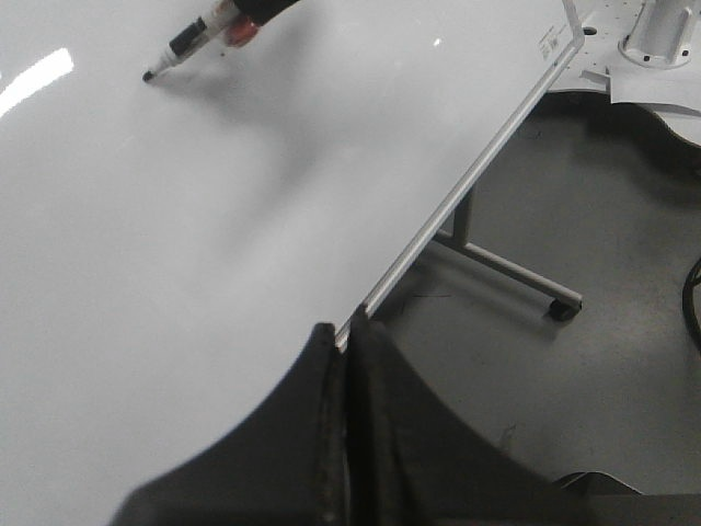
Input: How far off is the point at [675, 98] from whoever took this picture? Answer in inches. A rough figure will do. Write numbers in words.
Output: fifty-seven inches
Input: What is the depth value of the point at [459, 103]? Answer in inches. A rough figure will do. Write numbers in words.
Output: twenty-one inches
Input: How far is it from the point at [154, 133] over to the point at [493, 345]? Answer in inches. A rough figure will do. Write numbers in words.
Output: forty-one inches
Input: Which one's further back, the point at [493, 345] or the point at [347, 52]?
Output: the point at [493, 345]
